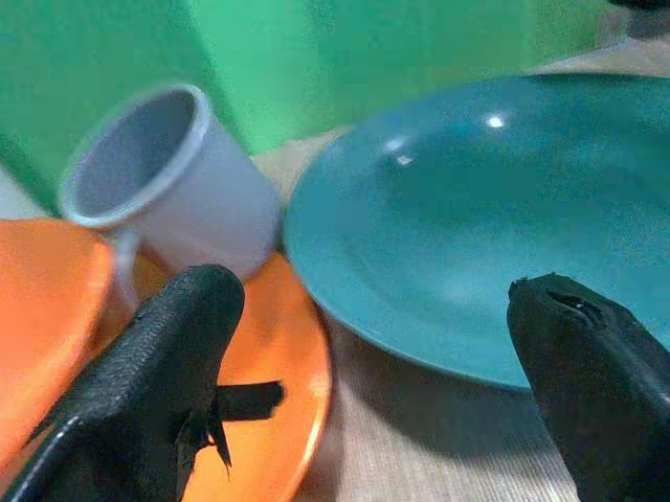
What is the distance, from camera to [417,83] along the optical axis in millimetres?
325

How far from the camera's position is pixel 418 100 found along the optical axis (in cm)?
26.9

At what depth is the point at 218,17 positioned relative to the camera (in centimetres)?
28.1

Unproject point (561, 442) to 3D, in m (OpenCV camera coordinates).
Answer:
(0.041, 0.036, 0.078)

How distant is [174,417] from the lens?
6.8 cm

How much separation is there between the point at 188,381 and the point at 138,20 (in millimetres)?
289

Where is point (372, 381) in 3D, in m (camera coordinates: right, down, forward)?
(0.014, 0.055, 0.178)

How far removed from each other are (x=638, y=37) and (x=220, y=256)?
353mm

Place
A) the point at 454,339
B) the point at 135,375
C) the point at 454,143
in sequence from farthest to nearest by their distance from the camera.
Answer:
the point at 454,143 → the point at 454,339 → the point at 135,375

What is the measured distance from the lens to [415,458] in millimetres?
152

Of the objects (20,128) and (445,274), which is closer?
(445,274)

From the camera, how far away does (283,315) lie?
196 millimetres

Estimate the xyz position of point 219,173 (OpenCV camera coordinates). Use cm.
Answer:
(-5.3, -3.5, 18.9)

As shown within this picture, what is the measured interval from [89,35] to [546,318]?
32.5cm

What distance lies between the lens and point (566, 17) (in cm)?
31.2

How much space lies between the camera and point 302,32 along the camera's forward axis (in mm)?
293

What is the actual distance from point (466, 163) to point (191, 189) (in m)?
0.157

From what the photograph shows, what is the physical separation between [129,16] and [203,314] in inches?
10.98

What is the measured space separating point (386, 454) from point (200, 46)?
0.280 metres

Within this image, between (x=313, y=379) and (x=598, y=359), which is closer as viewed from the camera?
(x=598, y=359)

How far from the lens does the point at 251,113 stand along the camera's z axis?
322mm

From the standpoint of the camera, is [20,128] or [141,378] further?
[20,128]

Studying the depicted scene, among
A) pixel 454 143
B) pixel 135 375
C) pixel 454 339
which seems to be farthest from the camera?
pixel 454 143
